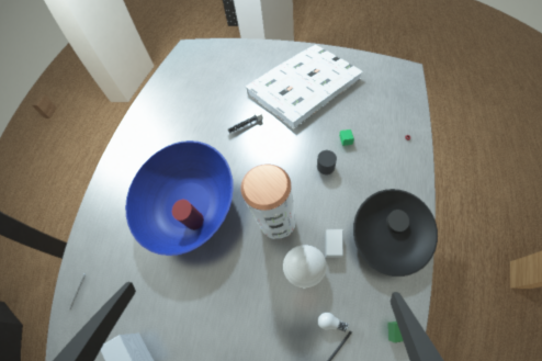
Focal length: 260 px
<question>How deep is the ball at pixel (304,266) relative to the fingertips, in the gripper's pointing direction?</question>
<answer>Approximately 181 mm</answer>
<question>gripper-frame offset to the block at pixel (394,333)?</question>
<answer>Right by 137 mm, down by 213 mm and forward by 134 mm</answer>
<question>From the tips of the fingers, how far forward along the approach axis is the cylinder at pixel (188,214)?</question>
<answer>Approximately 229 mm</answer>
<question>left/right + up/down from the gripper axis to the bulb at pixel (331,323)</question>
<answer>Right by 55 mm and down by 202 mm</answer>
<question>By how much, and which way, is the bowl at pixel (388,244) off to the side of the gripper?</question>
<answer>Right by 145 mm</answer>
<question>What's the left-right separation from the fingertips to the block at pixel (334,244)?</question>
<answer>Right by 61 mm</answer>
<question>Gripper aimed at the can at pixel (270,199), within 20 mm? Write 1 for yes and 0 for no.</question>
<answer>0</answer>
